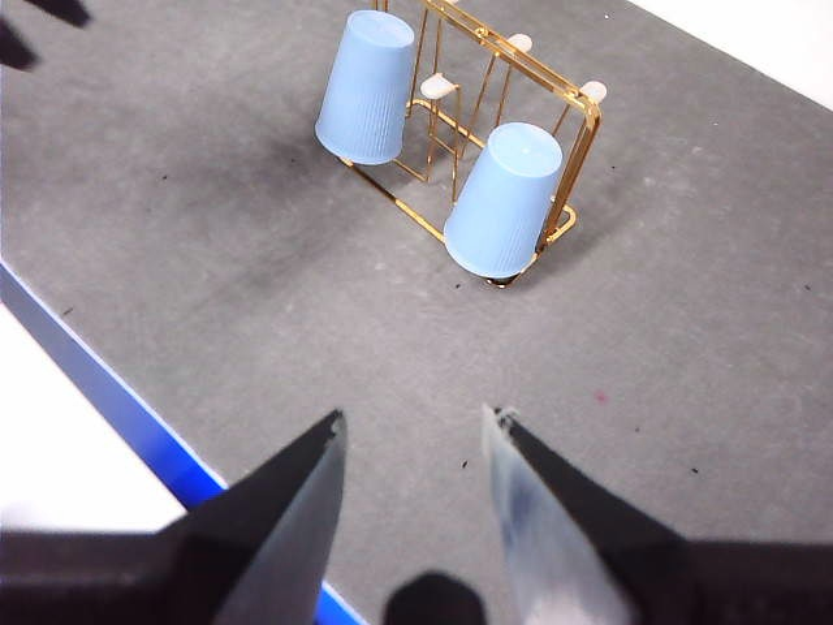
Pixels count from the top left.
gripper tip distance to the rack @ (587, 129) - 0.353 metres
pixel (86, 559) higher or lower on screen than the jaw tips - lower
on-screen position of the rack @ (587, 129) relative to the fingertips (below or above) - above
